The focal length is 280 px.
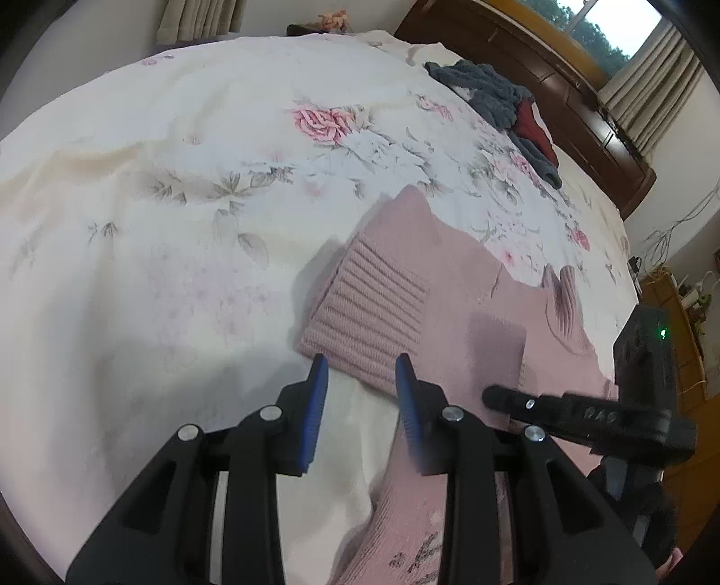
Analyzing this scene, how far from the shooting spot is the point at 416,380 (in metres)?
0.10

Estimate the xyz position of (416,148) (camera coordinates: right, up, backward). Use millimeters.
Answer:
(87, 227, -379)

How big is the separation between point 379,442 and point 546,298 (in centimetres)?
31.5

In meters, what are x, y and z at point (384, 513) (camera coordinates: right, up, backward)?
(0.014, -0.128, -0.123)

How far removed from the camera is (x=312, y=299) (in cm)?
17.6

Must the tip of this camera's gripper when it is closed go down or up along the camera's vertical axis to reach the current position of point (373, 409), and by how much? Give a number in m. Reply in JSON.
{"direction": "down", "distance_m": 0.035}

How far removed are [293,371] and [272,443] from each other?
8.2 centimetres

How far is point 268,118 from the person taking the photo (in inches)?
10.03

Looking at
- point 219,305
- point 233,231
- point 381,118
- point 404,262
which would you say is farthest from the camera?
point 381,118

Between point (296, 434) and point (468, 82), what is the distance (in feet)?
3.60

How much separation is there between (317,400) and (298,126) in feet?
0.98

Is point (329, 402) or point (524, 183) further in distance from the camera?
point (524, 183)

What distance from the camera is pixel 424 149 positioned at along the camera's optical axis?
1.279 ft

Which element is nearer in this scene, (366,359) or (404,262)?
(366,359)

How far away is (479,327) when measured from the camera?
0.695 ft

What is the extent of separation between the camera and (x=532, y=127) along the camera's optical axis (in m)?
0.75

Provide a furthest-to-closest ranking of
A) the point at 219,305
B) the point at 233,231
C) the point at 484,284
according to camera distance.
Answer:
the point at 484,284 > the point at 233,231 > the point at 219,305

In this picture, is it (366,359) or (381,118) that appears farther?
(381,118)

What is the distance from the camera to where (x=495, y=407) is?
0.561 feet

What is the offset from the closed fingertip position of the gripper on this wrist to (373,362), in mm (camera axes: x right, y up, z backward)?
(8, -5, -29)

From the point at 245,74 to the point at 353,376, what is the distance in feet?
1.44

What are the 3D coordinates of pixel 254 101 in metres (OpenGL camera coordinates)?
(-0.132, 0.238, -0.261)

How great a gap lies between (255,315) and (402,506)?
0.15 m

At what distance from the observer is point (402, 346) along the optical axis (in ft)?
0.56

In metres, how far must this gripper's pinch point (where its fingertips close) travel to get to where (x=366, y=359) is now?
0.03

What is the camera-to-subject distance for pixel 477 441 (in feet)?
0.21

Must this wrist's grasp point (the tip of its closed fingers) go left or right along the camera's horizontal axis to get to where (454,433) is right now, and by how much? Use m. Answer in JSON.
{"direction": "right", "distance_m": 0.028}
